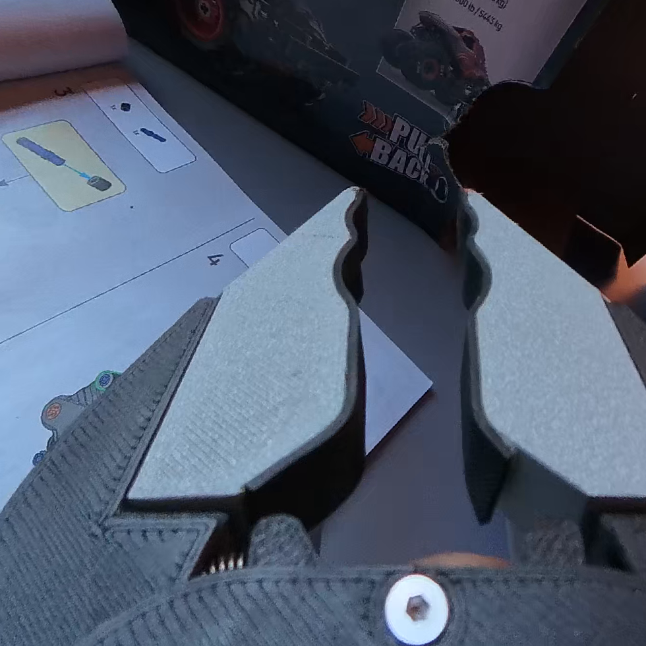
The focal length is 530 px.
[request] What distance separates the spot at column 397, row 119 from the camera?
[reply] 8.2 inches
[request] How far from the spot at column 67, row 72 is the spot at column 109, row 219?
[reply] 3.1 inches
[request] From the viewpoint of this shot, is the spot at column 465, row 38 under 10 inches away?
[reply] yes
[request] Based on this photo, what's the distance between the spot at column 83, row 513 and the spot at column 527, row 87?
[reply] 7.4 inches
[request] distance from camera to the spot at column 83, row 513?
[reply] 2.8 inches
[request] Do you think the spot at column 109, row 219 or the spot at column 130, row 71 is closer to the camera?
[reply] the spot at column 109, row 219
